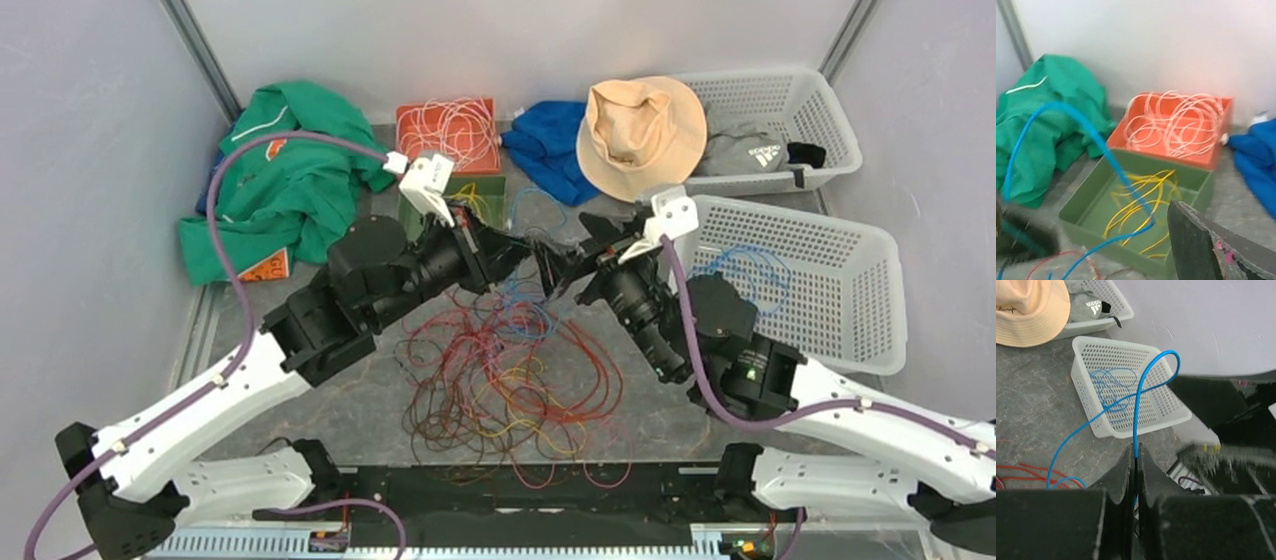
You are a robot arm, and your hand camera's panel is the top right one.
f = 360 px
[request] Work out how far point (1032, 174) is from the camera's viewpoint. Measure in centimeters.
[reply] 61.7 cm
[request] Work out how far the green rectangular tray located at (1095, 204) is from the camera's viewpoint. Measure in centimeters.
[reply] 64.5 cm
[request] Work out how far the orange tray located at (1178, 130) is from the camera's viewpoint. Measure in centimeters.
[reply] 74.3 cm
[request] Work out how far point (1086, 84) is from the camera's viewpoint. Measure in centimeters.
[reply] 73.6 cm
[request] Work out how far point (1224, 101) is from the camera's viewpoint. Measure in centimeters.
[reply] 73.4 cm
